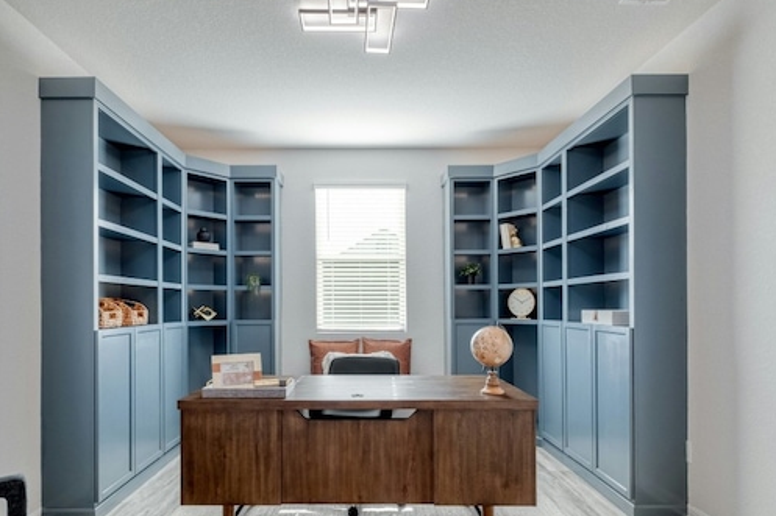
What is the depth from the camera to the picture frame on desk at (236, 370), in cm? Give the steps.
Edge pixels: (211, 371), (262, 368)
Physical size across the line of sight ≈ 24.8 cm
Size in the image = √((262 − 211)² + (371 − 368)²) = 51 px
Focal length ≈ 500 px
Depth = focal length × physical size / size in the image = 500 × 24.8 / 51 = 243.1 cm
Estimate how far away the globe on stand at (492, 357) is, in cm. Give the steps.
Edge pixels: (492, 325), (492, 395)
Physical size across the line of sight ≈ 34.3 cm
Size in the image = 395 − 325 = 70 px
Depth = focal length × physical size / size in the image = 500 × 34.3 / 70 = 245.0 cm
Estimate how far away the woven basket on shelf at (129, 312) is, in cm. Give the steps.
Edge pixels: (115, 299), (147, 323)
Physical size across the line of sight ≈ 28.6 cm
Size in the image = √((147 − 115)² + (323 − 299)²) = 40 px
Depth = focal length × physical size / size in the image = 500 × 28.6 / 40 = 357.5 cm
